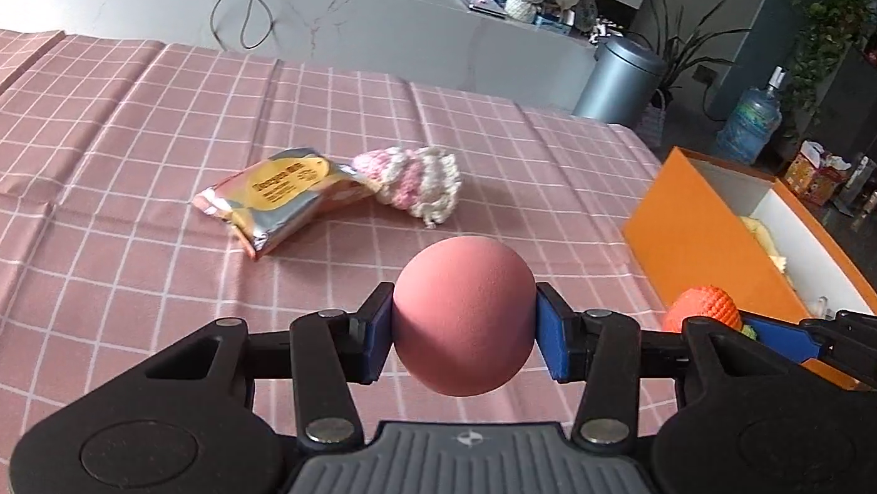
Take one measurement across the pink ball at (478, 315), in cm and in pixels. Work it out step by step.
Real span ≈ 3.9 cm
Endpoints: (392, 315), (535, 315)
Span in pixels = 535 - 392 = 143 px
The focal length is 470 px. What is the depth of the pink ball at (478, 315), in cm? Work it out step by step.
Depth = focal length * real span / span in pixels = 470 * 3.9 / 143 = 12.8 cm
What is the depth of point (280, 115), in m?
0.46
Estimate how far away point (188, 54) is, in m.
0.50
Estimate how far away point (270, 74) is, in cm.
52.3
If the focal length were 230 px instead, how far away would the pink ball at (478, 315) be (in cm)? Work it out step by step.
Depth = focal length * real span / span in pixels = 230 * 3.9 / 143 = 6.3 cm
